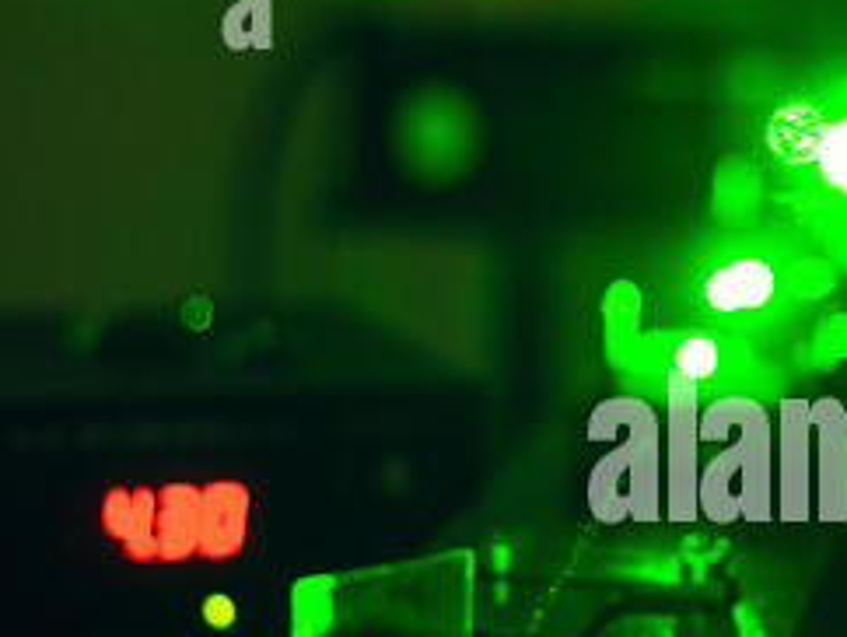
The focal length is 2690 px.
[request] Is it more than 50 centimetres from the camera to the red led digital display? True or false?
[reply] true
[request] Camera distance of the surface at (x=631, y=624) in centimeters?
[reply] approximately 55.4 centimetres
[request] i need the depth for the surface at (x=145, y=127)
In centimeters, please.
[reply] approximately 91.5 centimetres
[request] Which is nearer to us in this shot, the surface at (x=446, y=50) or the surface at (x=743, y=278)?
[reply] the surface at (x=743, y=278)
